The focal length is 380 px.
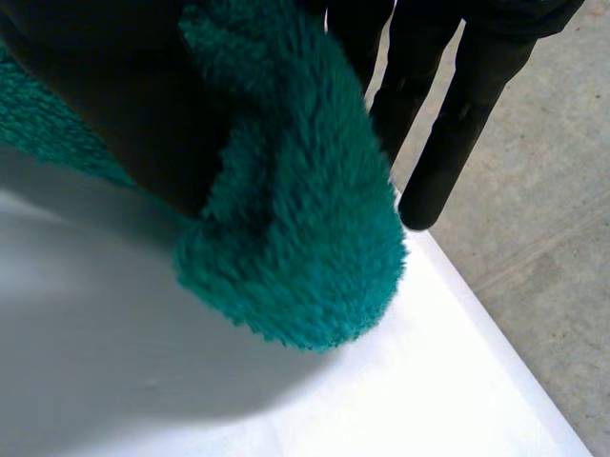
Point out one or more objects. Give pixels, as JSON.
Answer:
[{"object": "cloth", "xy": [296, 219]}]

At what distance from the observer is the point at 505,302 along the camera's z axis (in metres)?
0.576

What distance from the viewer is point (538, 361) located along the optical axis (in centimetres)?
53.5

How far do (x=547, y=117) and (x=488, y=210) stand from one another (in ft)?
0.561

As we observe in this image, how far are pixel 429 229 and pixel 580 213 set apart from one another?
222mm

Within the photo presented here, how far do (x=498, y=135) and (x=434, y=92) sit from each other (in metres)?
0.154

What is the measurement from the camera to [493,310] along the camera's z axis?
1.914 ft

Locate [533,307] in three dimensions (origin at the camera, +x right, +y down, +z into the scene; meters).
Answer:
(0.343, 0.123, 0.552)

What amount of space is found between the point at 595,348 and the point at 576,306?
0.058m

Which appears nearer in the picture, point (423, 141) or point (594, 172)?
point (594, 172)

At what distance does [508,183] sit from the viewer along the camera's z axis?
607 mm

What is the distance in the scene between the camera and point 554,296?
1.771 ft

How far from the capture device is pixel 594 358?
0.500 metres

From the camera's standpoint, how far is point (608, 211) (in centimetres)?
52.1

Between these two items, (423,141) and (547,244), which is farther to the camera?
(423,141)

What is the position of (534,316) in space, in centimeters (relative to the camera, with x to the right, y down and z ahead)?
(34.3, 13.5, 54.9)

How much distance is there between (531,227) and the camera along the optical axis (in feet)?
1.886
